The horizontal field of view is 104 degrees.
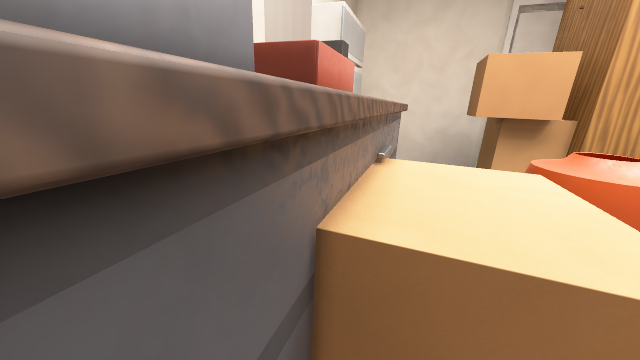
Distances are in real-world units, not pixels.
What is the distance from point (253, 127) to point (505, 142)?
277.8 cm

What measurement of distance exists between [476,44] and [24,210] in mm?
4275

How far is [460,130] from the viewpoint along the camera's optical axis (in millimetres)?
3625

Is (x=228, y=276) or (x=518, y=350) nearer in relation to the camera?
(x=228, y=276)

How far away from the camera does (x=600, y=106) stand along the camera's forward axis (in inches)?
74.05

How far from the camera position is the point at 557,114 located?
1.987 meters

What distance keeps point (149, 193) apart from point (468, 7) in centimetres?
431.5

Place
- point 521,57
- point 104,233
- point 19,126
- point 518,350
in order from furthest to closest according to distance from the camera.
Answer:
point 521,57 > point 518,350 > point 104,233 > point 19,126

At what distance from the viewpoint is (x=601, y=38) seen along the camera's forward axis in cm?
194.2

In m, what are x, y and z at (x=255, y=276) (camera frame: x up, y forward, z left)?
(-0.107, 0.276, 0.071)

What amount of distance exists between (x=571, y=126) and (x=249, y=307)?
9.575 ft

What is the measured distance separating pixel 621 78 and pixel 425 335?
2.625m

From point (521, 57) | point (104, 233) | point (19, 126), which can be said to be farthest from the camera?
point (521, 57)

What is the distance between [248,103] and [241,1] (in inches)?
9.35

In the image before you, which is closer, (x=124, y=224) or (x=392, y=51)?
(x=124, y=224)

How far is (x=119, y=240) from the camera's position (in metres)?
0.138

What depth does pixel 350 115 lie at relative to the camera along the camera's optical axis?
40.0 centimetres

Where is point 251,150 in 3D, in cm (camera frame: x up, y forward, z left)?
(2.8, 23.7, 6.5)

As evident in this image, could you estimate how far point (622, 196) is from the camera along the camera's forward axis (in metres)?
0.986

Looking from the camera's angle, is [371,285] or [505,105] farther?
[505,105]

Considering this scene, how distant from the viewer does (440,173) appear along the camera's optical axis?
2.764ft

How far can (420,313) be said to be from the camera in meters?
0.413

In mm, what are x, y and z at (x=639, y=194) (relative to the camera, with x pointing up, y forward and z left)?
(-56, 964, -1233)
